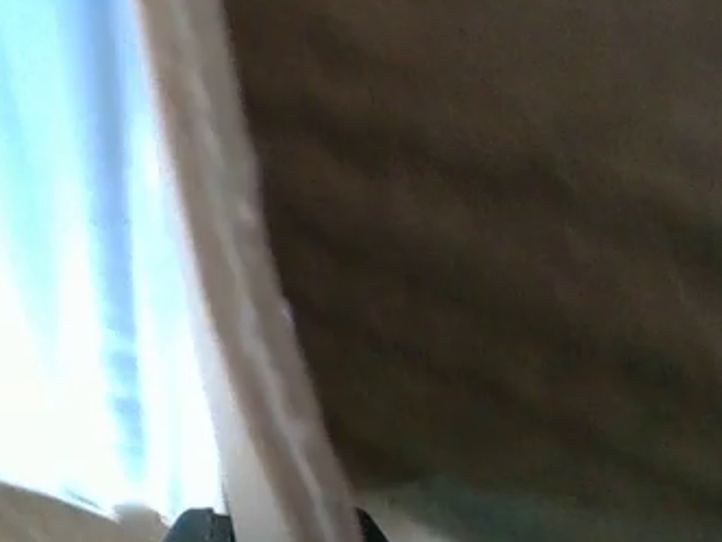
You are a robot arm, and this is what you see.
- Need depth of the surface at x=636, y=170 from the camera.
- Approximately 80 mm.
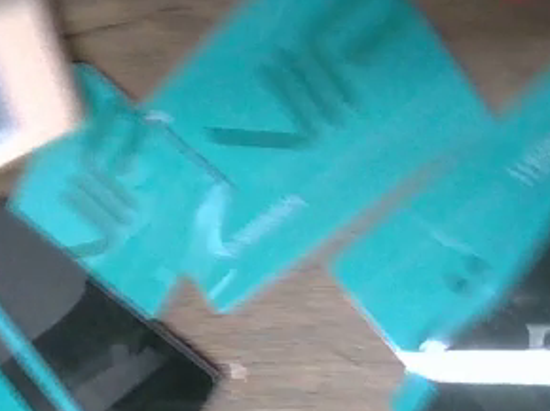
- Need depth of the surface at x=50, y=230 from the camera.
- Approximately 210 mm.
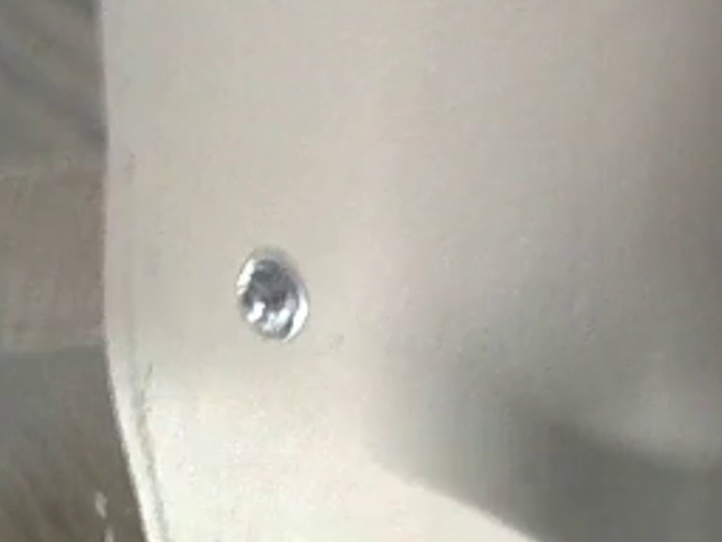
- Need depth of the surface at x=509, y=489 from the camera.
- Approximately 100 mm.
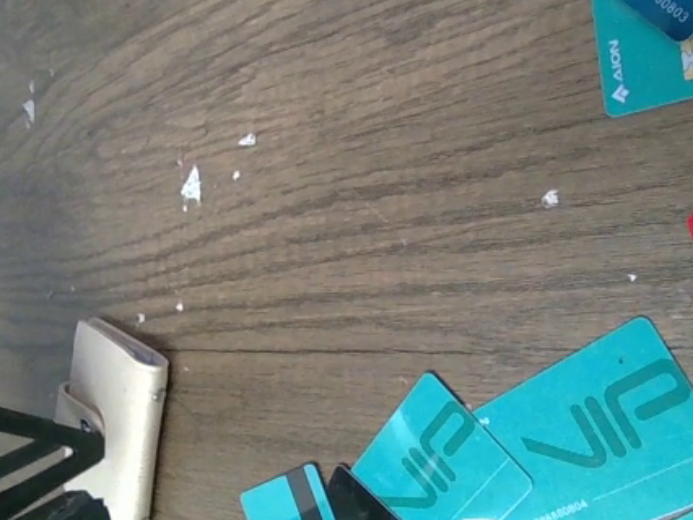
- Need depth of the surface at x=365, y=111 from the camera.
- Approximately 243 mm.
